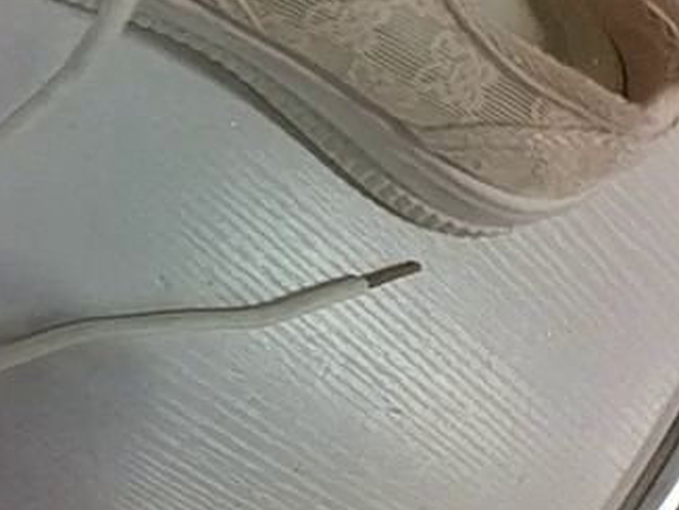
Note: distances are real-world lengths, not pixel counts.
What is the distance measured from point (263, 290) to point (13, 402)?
0.250 ft

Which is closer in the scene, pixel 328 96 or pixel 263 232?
pixel 328 96

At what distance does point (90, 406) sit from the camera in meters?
0.183

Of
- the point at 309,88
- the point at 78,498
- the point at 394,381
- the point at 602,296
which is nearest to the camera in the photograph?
the point at 309,88

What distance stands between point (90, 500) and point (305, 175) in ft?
0.365

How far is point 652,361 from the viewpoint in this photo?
0.828 feet

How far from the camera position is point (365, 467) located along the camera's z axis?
213 mm

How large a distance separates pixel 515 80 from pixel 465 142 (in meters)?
0.018

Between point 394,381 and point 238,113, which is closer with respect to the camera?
point 238,113

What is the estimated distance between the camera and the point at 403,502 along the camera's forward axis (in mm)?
219

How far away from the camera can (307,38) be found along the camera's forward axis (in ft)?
0.462

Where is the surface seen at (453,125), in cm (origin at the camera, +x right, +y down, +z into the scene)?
(2.4, -2.7, 14.8)

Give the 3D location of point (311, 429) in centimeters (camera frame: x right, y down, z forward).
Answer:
(-0.8, 5.2, 20.6)

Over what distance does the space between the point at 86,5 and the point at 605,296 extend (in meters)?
0.193

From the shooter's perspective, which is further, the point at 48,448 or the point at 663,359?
the point at 663,359

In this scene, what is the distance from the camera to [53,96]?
17.3cm

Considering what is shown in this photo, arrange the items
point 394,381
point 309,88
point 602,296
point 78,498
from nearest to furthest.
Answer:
point 309,88
point 78,498
point 394,381
point 602,296

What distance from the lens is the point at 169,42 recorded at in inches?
7.21

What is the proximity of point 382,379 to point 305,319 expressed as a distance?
1.24 inches

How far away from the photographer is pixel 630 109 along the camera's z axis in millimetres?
134

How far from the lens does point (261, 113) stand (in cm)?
19.4

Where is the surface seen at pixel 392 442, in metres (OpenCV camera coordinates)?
(0.017, 0.058, 0.215)

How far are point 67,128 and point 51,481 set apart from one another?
3.89 inches
